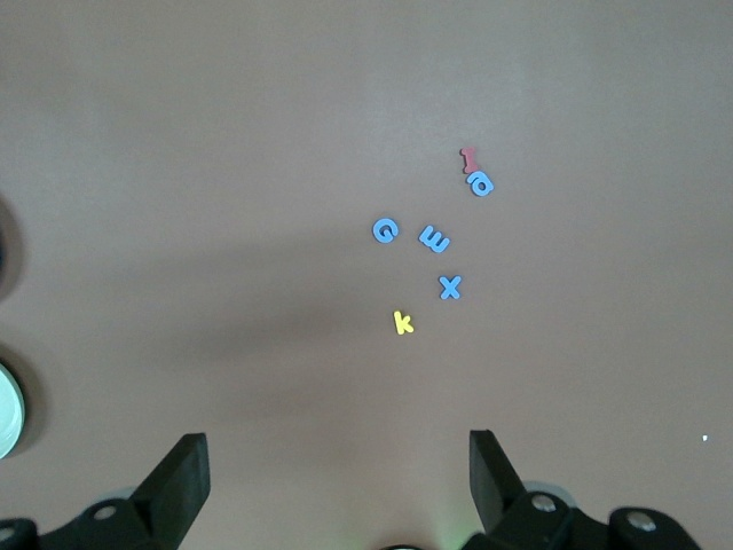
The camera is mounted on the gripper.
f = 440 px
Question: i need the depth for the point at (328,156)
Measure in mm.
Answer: 571 millimeters

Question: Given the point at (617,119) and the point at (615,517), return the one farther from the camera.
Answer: the point at (617,119)

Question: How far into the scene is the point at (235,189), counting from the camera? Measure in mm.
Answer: 580 millimeters

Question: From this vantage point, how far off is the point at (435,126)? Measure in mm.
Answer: 562 millimeters

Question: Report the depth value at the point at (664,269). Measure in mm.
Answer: 601 millimeters

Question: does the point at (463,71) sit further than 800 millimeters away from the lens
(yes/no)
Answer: no

